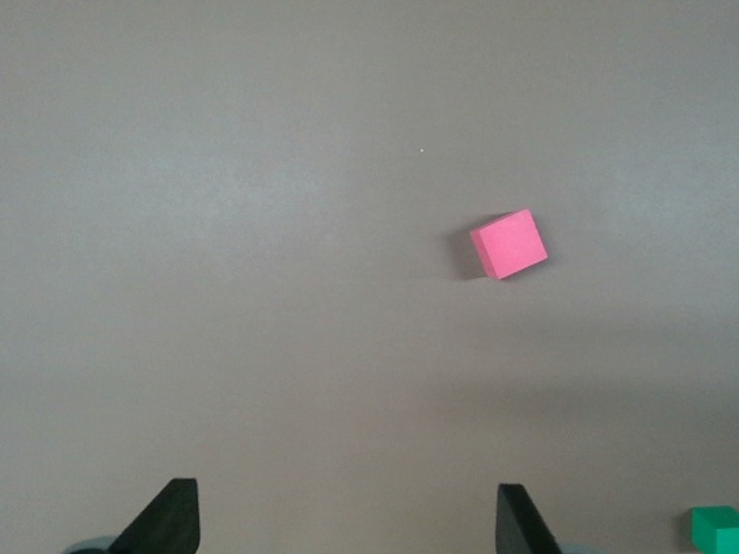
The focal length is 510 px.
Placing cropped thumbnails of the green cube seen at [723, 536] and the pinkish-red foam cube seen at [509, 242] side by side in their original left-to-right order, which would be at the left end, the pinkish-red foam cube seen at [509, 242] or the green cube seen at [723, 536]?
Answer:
the pinkish-red foam cube
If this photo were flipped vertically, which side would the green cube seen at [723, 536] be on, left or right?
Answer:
right
